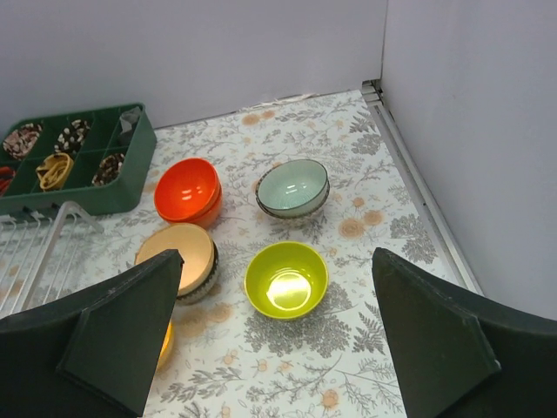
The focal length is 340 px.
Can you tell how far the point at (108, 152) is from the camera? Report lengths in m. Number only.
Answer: 0.647
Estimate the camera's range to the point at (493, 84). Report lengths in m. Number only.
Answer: 0.394
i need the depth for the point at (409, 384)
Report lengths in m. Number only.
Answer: 0.107
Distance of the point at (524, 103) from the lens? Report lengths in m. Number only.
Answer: 0.352
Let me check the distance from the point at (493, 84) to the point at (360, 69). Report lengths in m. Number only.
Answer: 0.410
